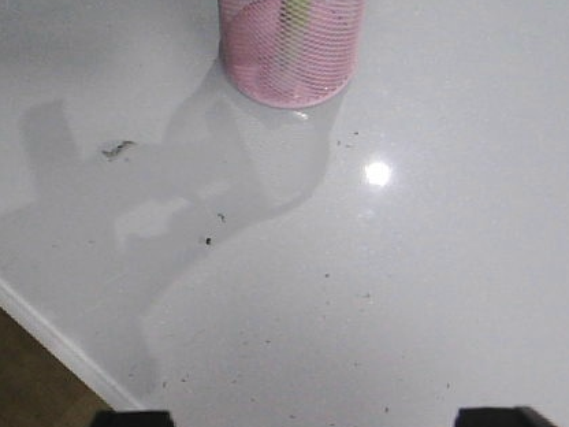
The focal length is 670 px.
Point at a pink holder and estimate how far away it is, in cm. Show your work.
Pixel: (293, 32)
Edges: (220, 37), (357, 37)
Span in pixels = 357 - 220 = 137 px
Physical span ≈ 7.4 cm
Distance = focal length · physical span / span in pixels = 670 · 7.4 / 137 = 36.2 cm
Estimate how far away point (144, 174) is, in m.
0.370
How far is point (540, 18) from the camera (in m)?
0.432
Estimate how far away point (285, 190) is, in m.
0.372
